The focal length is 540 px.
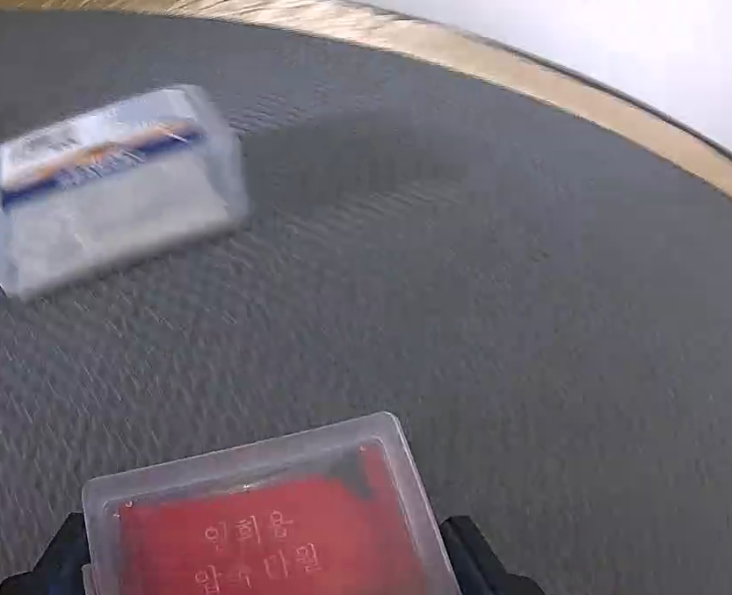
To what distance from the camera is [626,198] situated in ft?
0.806

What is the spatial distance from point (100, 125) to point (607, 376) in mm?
209

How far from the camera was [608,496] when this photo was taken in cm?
15.0

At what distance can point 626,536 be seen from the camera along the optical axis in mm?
142

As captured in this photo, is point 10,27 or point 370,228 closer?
point 370,228

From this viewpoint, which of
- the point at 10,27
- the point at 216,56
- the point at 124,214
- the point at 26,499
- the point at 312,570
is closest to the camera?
the point at 312,570

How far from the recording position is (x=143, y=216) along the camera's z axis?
0.173 meters

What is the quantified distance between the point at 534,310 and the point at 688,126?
22.3cm

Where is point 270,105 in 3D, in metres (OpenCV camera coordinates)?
(-0.046, -0.100, 0.266)

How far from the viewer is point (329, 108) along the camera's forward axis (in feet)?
0.875

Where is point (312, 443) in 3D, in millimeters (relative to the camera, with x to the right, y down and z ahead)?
(-11, 30, 111)

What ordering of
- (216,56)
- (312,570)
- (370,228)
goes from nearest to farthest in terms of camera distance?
1. (312,570)
2. (370,228)
3. (216,56)

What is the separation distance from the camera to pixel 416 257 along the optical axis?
0.204 m

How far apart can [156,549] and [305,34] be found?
32.5 centimetres

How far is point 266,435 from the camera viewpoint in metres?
0.153

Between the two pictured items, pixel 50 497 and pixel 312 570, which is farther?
pixel 50 497

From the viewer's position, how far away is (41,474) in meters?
0.136

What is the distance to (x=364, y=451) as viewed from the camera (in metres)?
0.110

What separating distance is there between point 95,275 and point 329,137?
12.4 cm

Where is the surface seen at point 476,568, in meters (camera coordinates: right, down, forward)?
(0.021, 0.047, 0.087)

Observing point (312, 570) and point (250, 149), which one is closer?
point (312, 570)

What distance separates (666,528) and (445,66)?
0.885 feet
